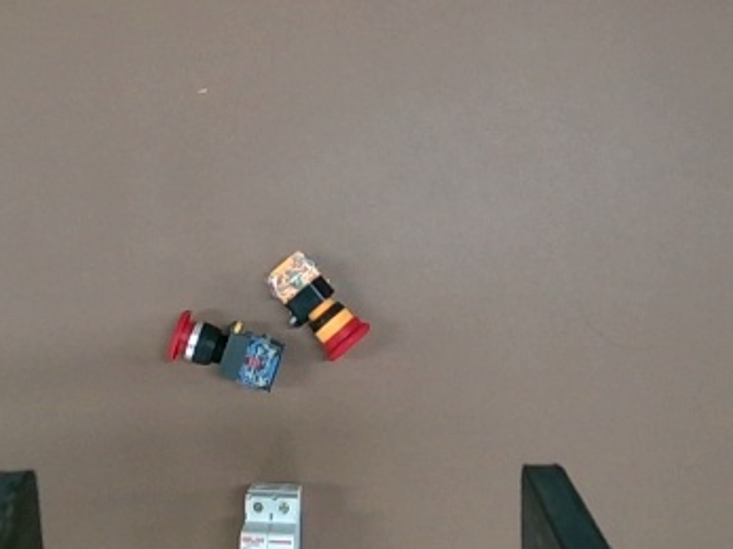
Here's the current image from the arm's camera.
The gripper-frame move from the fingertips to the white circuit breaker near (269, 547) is 2.8 cm left, 21.5 cm down and 33.8 cm forward.
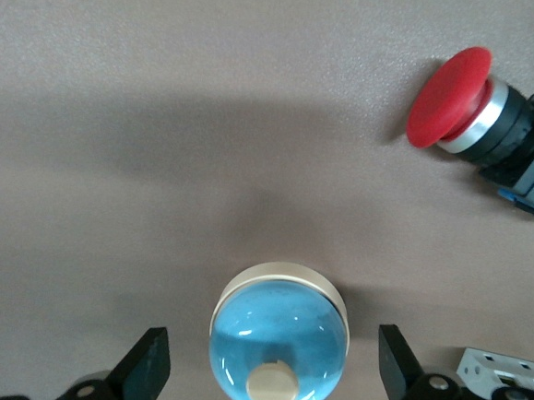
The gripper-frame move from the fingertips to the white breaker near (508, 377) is 10.3 cm right, 1.5 cm down and 1.3 cm back.
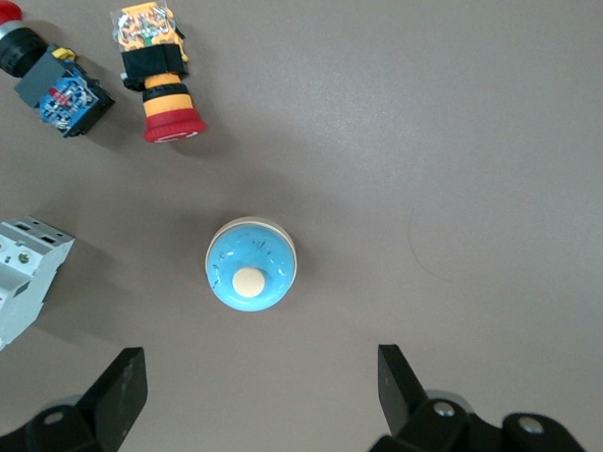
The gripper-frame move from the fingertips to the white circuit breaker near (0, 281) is 15.3 cm left, 1.1 cm up and 6.3 cm forward.
